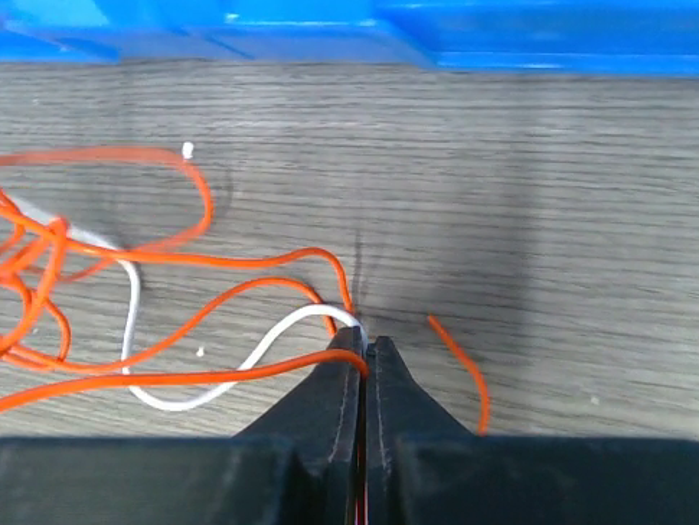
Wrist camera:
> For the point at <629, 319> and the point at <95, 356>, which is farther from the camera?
the point at <95, 356>
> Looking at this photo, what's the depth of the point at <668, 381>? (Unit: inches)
roughly 5.1 inches
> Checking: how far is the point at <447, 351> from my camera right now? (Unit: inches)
roughly 5.9 inches
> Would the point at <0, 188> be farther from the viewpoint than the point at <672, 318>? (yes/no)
yes
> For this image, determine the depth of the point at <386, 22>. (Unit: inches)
roughly 3.7 inches
